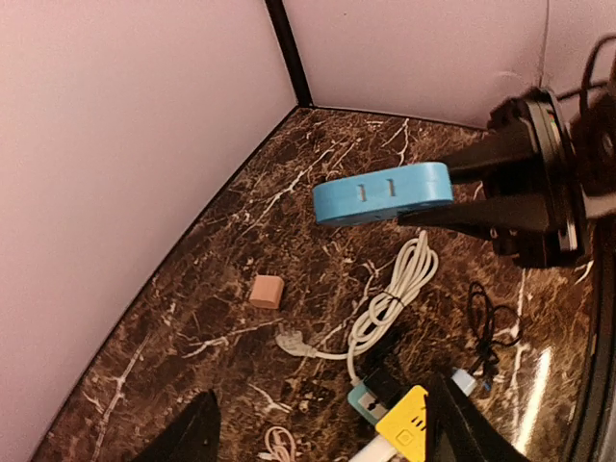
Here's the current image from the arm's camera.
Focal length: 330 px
Camera distance of the spot at pixel [290, 369]? Roughly is fine. Spell it out. sixteen inches
So which is further, the spot at pixel [116, 346] or the spot at pixel [344, 162]? the spot at pixel [344, 162]
Is the spot at pixel [357, 157] or the spot at pixel [29, 100] the nearer one? the spot at pixel [29, 100]
Tell me which of the spot at pixel [551, 234] and the spot at pixel [299, 400] is more distant from the lens. the spot at pixel [299, 400]
Compute the norm of the vector from the spot at pixel [29, 100] to the spot at pixel [116, 346]. Roughly is fine. Spell it out. seventeen inches
Straight-line distance, the spot at pixel [344, 162] to the spot at pixel [357, 157]? Roughly is fine. Spell it out. one inch
